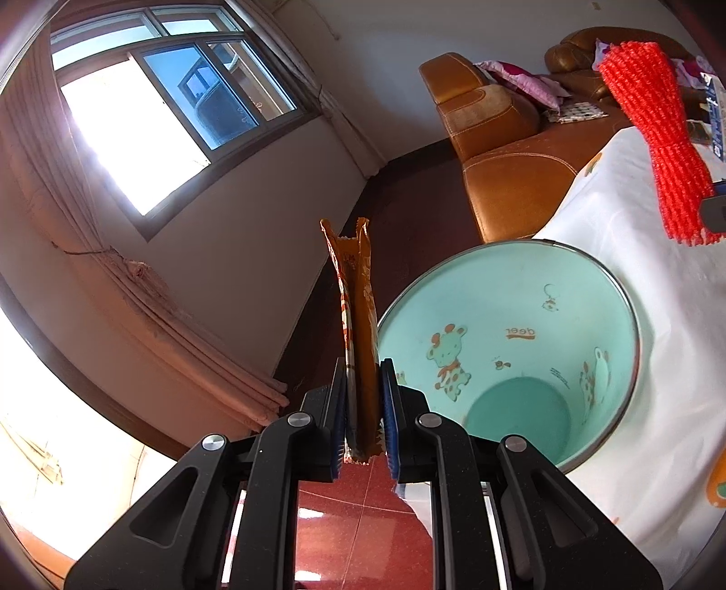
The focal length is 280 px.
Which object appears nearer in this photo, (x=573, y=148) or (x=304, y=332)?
(x=573, y=148)

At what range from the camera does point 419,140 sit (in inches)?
89.59

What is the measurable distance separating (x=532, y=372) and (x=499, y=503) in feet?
1.091

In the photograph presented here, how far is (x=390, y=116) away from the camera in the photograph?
215.3 centimetres

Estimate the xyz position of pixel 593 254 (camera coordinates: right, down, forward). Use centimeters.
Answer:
(23.9, -4.6, 21.7)

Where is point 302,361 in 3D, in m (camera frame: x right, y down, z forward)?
(-0.279, 0.290, 1.240)

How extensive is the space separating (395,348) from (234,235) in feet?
3.567

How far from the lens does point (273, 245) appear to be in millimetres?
1305

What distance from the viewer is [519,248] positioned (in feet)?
0.763

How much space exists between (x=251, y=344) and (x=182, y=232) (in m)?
0.532

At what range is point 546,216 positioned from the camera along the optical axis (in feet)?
2.039

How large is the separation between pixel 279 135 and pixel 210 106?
492mm

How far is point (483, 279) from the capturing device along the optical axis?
0.892 ft

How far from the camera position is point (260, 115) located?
1.447m

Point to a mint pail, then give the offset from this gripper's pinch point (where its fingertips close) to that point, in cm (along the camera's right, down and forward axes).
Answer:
(513, 312), offset (17.3, -1.8, 16.0)

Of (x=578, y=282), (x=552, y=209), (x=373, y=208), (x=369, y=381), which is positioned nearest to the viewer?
(x=369, y=381)

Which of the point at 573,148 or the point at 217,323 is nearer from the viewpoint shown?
the point at 573,148

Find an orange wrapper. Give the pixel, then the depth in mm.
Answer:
(356,312), 129 mm

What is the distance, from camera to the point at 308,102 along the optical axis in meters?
1.879
